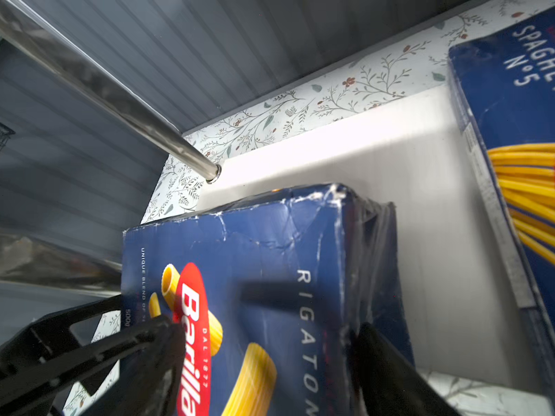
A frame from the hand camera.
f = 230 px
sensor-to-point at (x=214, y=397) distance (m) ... 0.110
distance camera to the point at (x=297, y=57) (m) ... 0.428
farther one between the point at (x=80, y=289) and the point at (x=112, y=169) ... point at (x=112, y=169)
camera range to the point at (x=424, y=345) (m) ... 0.139
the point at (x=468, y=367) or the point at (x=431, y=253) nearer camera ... point at (x=468, y=367)
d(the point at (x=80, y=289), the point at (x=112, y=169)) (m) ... 0.471
